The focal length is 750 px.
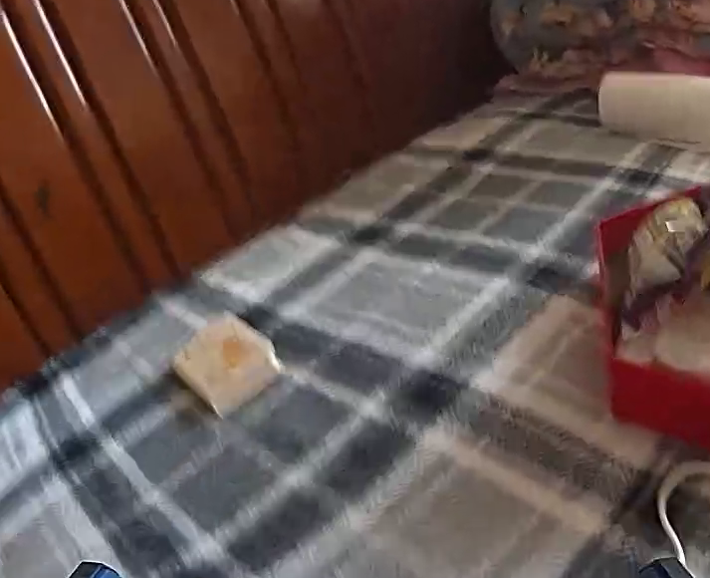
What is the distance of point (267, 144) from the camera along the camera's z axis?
2.287 ft

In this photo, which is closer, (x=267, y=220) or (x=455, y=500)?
(x=455, y=500)

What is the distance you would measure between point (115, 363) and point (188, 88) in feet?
0.848

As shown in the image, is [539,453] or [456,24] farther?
[456,24]

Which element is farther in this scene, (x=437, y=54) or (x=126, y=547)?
(x=437, y=54)

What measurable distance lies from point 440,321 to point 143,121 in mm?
321

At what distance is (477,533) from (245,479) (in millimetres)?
156

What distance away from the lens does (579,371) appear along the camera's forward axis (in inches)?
16.65

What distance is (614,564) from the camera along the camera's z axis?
0.981ft

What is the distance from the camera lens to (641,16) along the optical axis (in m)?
0.754

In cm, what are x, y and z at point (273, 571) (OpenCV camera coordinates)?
(-4.5, 15.0, 35.8)

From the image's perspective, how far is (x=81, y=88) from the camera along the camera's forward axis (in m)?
0.569

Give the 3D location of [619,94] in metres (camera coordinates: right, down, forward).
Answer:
(0.267, -0.208, 0.675)

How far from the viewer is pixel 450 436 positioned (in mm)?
408

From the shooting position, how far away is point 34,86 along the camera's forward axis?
1.771 feet

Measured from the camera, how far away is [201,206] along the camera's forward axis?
2.149 ft

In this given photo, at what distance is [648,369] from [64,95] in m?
0.499
